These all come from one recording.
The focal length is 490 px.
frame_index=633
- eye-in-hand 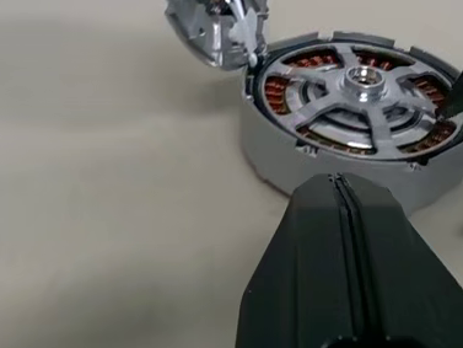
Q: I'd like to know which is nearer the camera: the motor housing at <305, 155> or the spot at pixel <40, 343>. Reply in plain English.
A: Between the motor housing at <305, 155> and the spot at pixel <40, 343>, the one that comes first in depth is the spot at pixel <40, 343>.
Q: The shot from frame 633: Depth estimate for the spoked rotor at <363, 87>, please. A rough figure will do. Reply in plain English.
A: From the lens, the spoked rotor at <363, 87> is about 18 centimetres away.
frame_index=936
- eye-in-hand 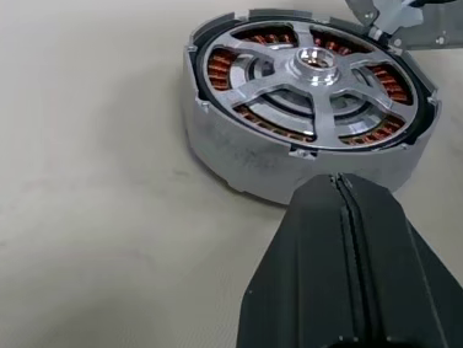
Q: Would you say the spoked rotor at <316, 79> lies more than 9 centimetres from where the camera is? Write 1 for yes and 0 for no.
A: 1
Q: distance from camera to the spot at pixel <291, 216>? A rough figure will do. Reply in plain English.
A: In camera coordinates, the spot at pixel <291, 216> has a depth of 8 centimetres.
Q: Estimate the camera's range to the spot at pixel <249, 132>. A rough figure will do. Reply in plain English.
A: The camera is separated from the spot at pixel <249, 132> by 14 centimetres.
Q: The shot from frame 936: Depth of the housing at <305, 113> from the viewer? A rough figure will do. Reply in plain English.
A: The distance between the camera and the housing at <305, 113> comes out to 16 centimetres.
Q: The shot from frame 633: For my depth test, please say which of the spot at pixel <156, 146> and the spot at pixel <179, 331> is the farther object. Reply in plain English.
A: Comparing the spot at pixel <156, 146> with the spot at pixel <179, 331>, the object at greater depth is the spot at pixel <156, 146>.
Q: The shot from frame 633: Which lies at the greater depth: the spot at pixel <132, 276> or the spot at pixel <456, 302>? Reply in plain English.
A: Of the pair the spot at pixel <132, 276> and the spot at pixel <456, 302>, the one farther out is the spot at pixel <132, 276>.
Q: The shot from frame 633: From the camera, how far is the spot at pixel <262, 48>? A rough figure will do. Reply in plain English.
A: Relative to the camera, the spot at pixel <262, 48> sits at a depth of 19 centimetres.
